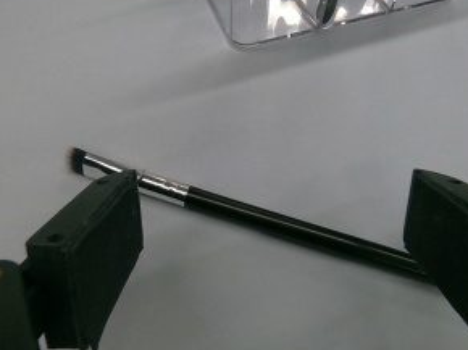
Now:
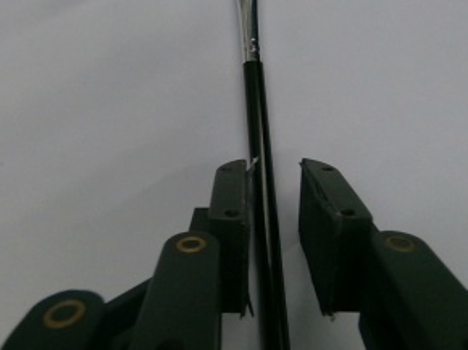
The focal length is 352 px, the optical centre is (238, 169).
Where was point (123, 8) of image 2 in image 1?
[209, 114]
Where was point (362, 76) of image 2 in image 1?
hidden
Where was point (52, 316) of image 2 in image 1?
on the gripper
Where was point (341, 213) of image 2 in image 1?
on the gripper
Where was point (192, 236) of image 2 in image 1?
on the gripper
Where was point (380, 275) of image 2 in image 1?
on the gripper
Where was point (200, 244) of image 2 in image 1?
on the gripper
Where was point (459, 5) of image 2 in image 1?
out of view
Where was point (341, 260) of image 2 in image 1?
on the gripper
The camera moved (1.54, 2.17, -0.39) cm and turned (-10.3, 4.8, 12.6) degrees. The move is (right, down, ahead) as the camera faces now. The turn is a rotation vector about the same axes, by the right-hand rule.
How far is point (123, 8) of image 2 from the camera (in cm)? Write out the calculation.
In image 1: (209, 114)
Lens distortion: small
Without the rotation = (209, 114) rotated by (10.3, -4.8, -12.6) degrees = (158, 58)
Disparity in y = 58 - 8 = 50 px
Pixels from centre = 58 - 169 = -111 px
Depth = (focal length · move down - pixels from centre · move ahead) / disparity = (352 · 2.17 - (-111) · (-0.39)) / 50 = (763.84 - 43.29) / 50 = 720.55 / 50 = 14.4 cm
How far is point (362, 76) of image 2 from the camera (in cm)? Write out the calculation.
In image 1: hidden, so can't triangulate
Depth ≈ 13.0 cm
